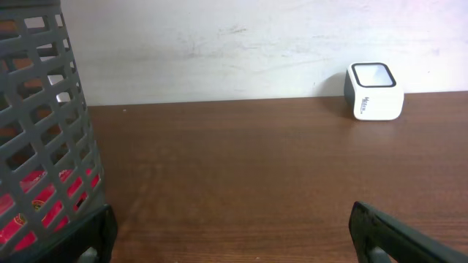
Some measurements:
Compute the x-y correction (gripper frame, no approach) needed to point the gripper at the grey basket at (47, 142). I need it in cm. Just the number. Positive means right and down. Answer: [-17.6, 3.5]
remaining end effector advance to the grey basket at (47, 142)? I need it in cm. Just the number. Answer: 12.4
